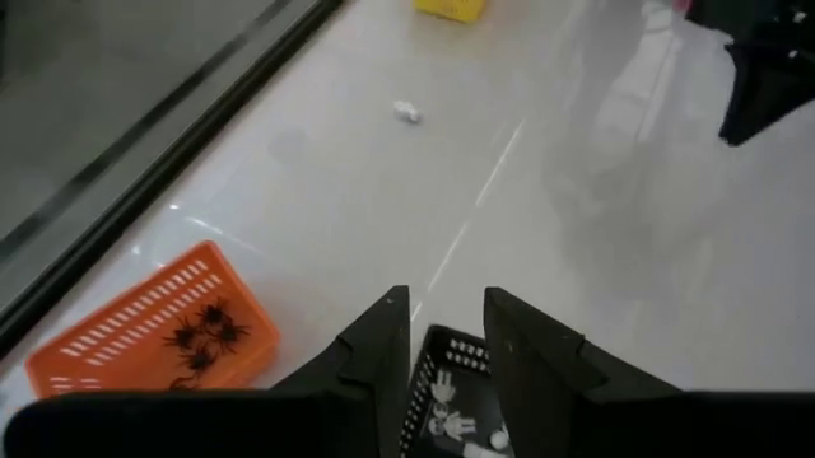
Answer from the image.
<question>If someone wants to set a spoon beside the small black spider at (199,360) on the side opposite the gripper, which side, left or right, in the camera's view should they use?</question>
<answer>left</answer>
<question>Which way should I slide the picture under the crop box to centre the small black spider at (199,360), left or right?</question>
<answer>right</answer>
